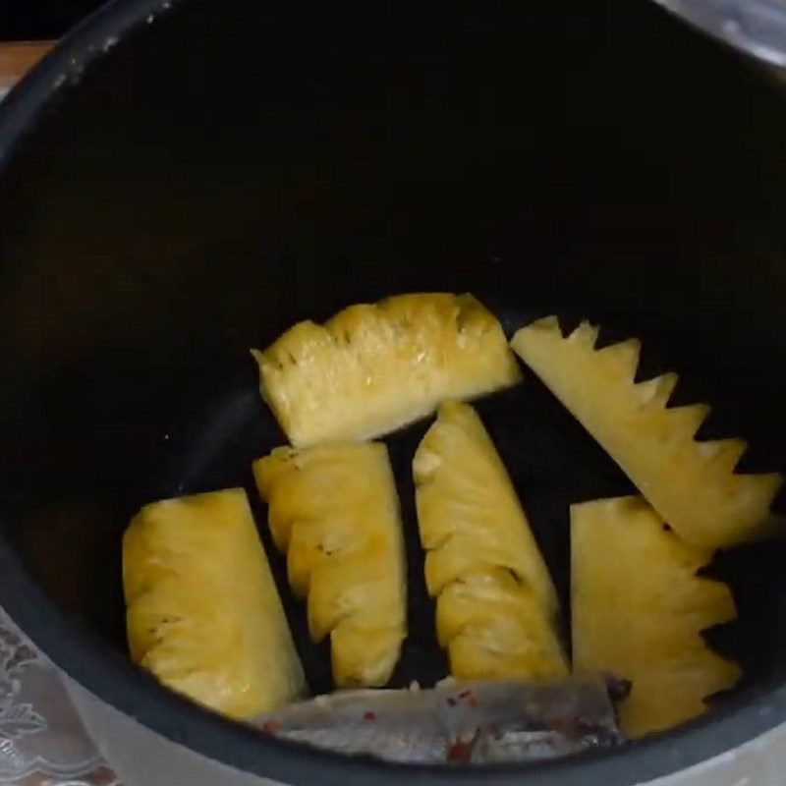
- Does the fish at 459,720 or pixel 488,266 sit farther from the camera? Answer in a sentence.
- Pixel 488,266 is deeper.
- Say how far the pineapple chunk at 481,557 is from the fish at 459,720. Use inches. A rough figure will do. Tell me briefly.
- Around 3 inches, point to point.
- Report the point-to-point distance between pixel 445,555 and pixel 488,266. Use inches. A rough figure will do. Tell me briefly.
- About 4 inches, straight-line.
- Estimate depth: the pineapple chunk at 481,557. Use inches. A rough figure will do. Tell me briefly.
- Looks like 23 inches.
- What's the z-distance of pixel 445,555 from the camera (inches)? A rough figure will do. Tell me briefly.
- Approximately 24 inches.
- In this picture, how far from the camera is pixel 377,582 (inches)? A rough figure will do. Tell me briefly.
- Close to 23 inches.
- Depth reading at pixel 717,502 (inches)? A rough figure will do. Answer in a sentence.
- It's 24 inches away.
